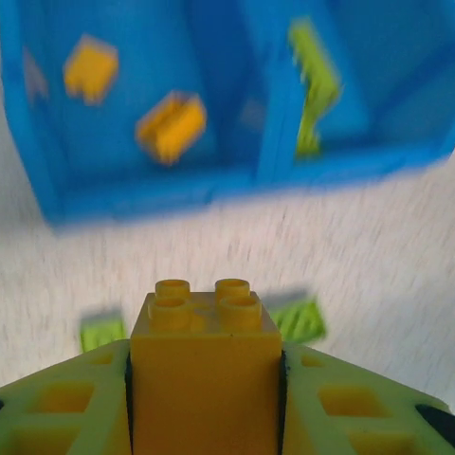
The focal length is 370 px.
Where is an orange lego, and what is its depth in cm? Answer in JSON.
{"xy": [217, 340], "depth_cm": 7.6}
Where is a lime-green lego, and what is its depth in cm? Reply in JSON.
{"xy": [320, 78], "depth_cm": 29.0}
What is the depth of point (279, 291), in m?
0.296
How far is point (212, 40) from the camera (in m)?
0.289
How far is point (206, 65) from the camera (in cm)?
31.7
